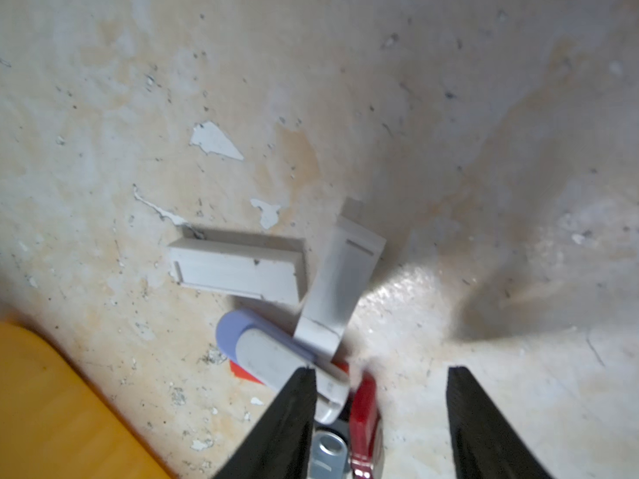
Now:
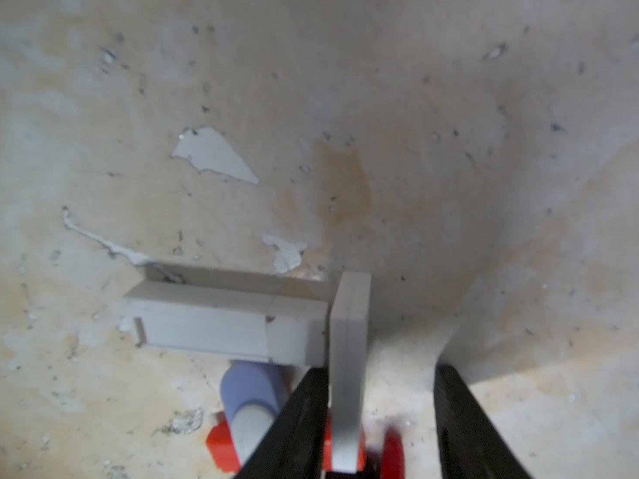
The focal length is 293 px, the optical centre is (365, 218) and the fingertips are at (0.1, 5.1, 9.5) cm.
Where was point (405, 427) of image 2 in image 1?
[377, 371]
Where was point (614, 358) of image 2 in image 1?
[554, 310]
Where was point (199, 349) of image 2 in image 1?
[215, 287]
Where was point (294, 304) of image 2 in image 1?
[276, 254]
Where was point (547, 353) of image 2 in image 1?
[487, 304]
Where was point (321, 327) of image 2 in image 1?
[295, 270]
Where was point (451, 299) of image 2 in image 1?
[394, 250]
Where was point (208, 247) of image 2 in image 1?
[217, 210]
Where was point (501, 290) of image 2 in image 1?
[434, 241]
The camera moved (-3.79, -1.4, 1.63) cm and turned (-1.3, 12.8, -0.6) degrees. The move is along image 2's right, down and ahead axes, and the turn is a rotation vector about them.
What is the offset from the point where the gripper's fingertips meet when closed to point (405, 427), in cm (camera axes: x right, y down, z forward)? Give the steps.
Same point in image 1: (377, 371)
Lens distortion: small
Without the rotation = (377, 371) rotated by (1.3, -12.8, 0.6) degrees = (310, 365)
Shift in x = 310 - 405 = -95 px
Pixels from centre = 310 - 365 = -55 px
Depth = (focal length * move right - pixels from centre * move ahead) / shift = (293 * (-3.79) - (-55) * 1.63) / (-95) = (-1110.47 - (-89.65)) / (-95) = -1020.82 / (-95) = 10.7 cm
Right of the camera: about 1.4 cm
Down from the camera: about 7.1 cm
Offset = (right, down, depth) - fingertips = (1.4, 7.1, 10.7) - (0.1, 5.1, 9.5) = (1.3, 2.0, 1.2) cm
Between the fingers? no
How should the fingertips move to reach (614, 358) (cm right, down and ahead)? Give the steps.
Same point in image 1: (554, 310)
Lens distortion: small
Without the rotation = (554, 310) rotated by (1.3, -12.8, 0.6) degrees = (470, 295)
Shift in x = 470 - 614 = -144 px
Pixels from centre = 470 - 365 = 105 px
Depth = (focal length * move right - pixels from centre * move ahead) / shift = (293 * (-3.79) - 105 * 1.63) / (-144) = (-1110.47 - 171.15) / (-144) = -1281.62 / (-144) = 8.9 cm
Right of the camera: about 7.6 cm
Down from the camera: about 4.0 cm
Offset = (right, down, depth) - fingertips = (7.6, 4.0, 8.9) - (0.1, 5.1, 9.5) = (7.5, -1.1, -0.6) cm
Between the fingers? no
